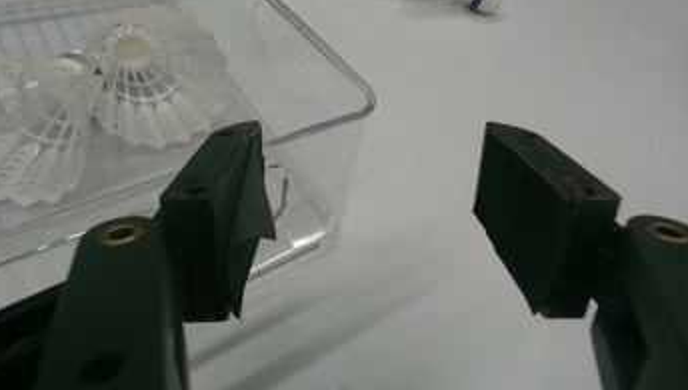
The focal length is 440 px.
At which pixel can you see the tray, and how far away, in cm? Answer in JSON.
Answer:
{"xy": [347, 119], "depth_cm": 13.3}

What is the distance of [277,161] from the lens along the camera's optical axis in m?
0.128

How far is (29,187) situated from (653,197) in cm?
31.7

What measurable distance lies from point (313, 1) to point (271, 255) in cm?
22.8

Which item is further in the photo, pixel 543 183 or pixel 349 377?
pixel 349 377

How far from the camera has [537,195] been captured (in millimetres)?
88

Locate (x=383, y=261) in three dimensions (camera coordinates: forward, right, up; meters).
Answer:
(0.194, 0.017, -0.029)

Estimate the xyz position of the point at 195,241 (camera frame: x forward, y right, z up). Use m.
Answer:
(0.079, -0.027, -0.008)

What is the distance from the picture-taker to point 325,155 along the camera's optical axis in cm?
14.1

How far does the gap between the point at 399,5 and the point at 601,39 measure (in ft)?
0.579

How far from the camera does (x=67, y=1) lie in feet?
0.934

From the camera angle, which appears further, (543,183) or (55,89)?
(55,89)

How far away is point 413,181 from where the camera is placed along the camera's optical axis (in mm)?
228

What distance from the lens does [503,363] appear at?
17.3 centimetres

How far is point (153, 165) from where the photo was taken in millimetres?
209

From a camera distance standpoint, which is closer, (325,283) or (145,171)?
(325,283)

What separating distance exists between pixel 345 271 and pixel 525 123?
162mm

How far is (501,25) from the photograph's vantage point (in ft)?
1.153
